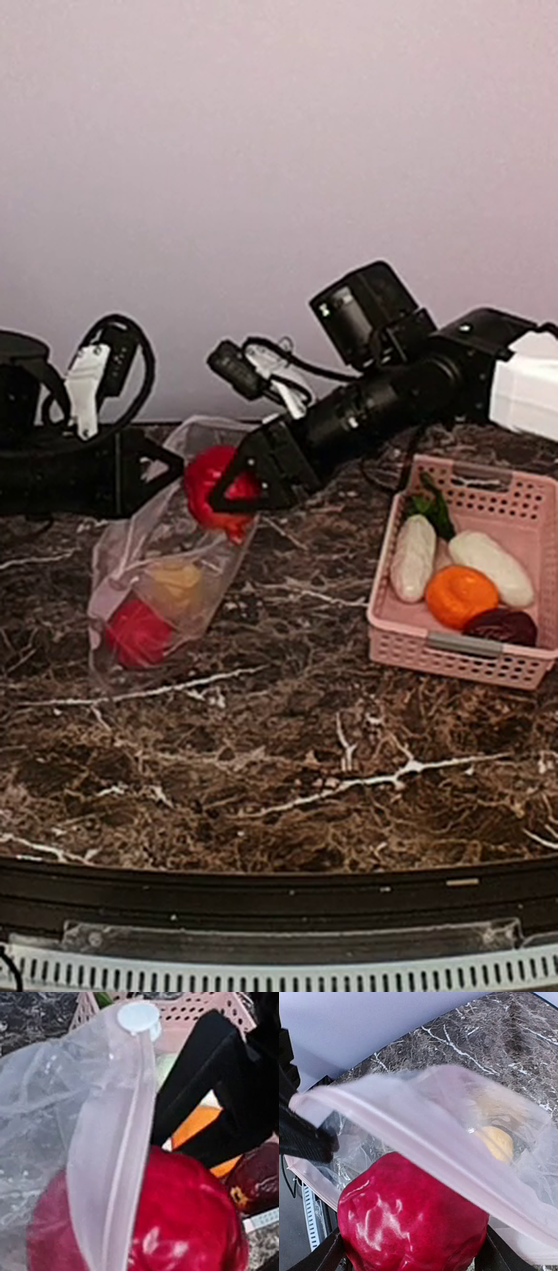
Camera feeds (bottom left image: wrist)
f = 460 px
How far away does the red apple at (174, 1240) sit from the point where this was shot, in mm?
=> The camera is 120 mm from the red apple at (174, 1240).
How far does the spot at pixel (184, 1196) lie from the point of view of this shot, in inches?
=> About 5.0 in from the camera.
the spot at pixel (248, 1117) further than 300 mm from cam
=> No.
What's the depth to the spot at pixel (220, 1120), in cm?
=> Roughly 19.2 cm from the viewpoint.
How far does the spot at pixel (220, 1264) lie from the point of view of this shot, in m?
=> Maybe 0.126 m.
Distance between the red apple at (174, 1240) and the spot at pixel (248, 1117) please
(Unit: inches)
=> It's about 3.2 in.
